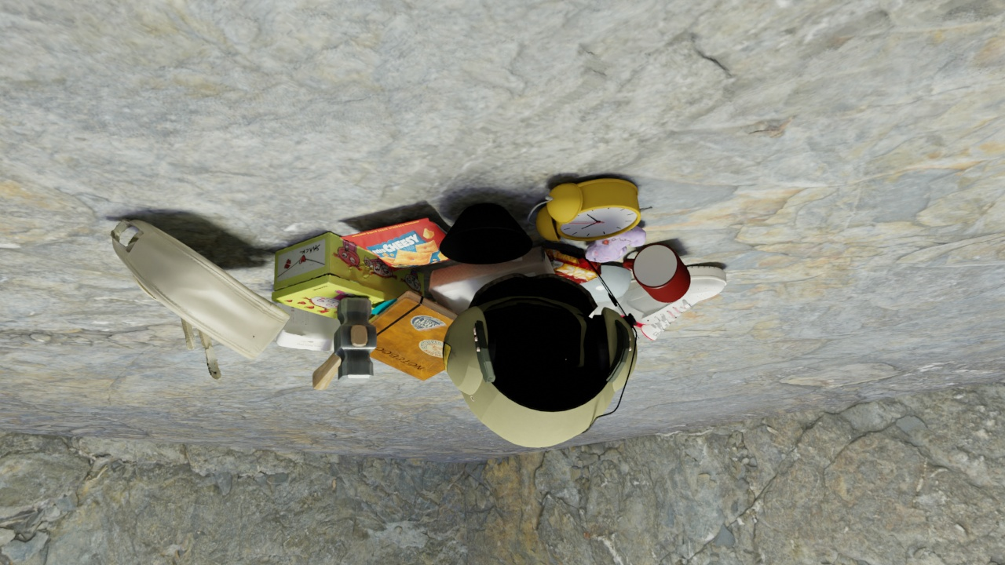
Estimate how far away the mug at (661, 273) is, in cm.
113.6
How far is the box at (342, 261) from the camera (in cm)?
110.5
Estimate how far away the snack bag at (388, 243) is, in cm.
101.4
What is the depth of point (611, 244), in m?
1.038
